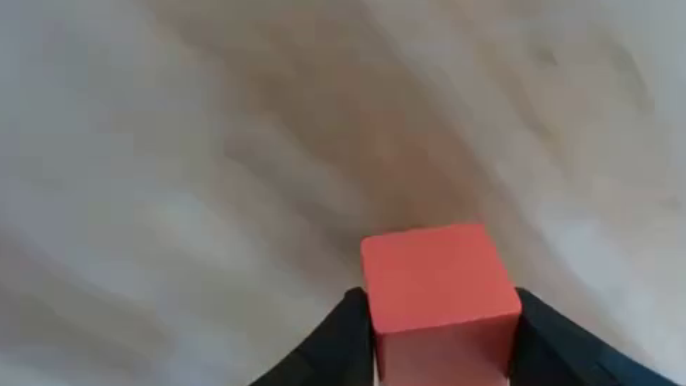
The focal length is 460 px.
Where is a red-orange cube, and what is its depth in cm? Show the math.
Position in the image: (441, 291)
Edge pixels: (374, 327), (520, 307)
Apparent span = sqrt((520 - 374)^2 + (327 - 307)^2) = 147 px
True span ≈ 2.8 cm
Distance from the camera = focal length * true span / apparent span = 460 * 2.8 / 147 = 8.8 cm
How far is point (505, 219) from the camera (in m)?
0.13
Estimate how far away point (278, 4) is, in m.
0.10
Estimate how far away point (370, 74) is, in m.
0.11
